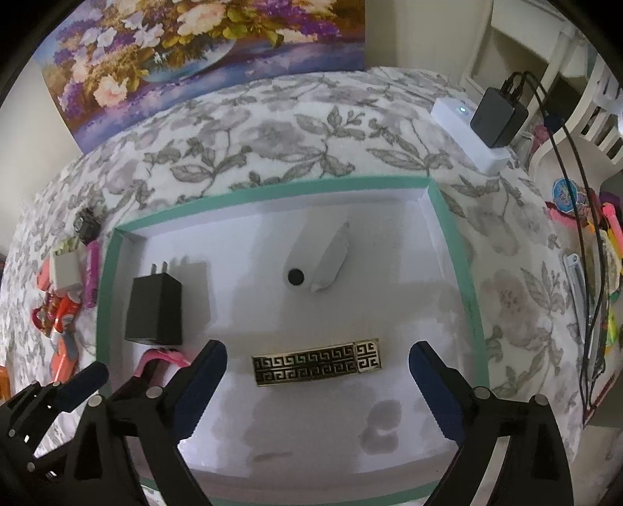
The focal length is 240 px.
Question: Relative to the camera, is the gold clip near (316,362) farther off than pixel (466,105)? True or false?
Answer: False

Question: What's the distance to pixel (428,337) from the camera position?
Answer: That's 6.1 in.

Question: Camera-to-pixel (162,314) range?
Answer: It's 5.6 in away.

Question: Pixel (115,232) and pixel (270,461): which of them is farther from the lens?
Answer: Farther: pixel (115,232)

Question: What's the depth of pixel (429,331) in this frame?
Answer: Roughly 6.1 in from the viewpoint.

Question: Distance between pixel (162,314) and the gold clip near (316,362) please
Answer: Around 4.3 in, point to point.

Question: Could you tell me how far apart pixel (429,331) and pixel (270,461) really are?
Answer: The distance is about 5.9 in.

